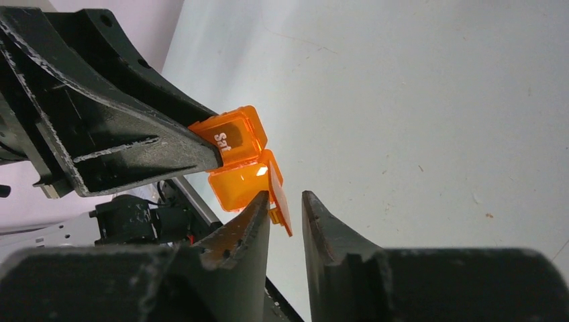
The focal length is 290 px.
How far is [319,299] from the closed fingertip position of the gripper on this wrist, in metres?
0.079

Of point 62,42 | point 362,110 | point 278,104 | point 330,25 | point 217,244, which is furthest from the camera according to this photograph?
point 278,104

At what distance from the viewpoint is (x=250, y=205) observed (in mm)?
118

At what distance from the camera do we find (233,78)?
472mm

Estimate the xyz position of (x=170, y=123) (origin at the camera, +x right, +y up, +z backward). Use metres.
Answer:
(-0.062, 0.021, -0.153)

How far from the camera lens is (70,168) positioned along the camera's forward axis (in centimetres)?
15.8

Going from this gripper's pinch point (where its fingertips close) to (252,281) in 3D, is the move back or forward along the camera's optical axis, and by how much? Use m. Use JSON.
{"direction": "back", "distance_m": 0.075}

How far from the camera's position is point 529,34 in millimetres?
236

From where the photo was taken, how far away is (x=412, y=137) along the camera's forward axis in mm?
292

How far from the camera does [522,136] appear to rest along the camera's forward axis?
0.778 ft

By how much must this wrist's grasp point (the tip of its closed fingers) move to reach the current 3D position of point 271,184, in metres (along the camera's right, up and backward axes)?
(-0.008, 0.005, -0.011)

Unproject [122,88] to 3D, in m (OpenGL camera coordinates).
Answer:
(-0.103, 0.046, -0.180)

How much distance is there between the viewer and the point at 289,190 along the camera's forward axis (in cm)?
39.1

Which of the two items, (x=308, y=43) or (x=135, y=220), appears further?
(x=135, y=220)

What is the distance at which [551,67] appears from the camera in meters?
0.227

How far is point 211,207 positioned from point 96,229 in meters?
0.169

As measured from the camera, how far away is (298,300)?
0.376 metres

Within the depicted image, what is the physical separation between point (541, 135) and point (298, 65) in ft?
0.882

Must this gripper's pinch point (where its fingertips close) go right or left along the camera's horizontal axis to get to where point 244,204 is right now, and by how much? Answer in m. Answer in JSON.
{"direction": "left", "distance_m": 0.024}

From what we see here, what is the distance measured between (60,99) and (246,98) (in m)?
0.309

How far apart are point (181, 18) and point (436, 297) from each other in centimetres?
66.5

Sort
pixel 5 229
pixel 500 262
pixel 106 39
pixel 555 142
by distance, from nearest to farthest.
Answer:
pixel 500 262, pixel 106 39, pixel 555 142, pixel 5 229

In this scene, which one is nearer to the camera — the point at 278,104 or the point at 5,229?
the point at 278,104

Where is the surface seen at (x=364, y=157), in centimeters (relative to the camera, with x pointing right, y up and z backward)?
(8.7, 0.6, -32.5)

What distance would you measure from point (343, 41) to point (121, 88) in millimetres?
258

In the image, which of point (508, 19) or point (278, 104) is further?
point (278, 104)
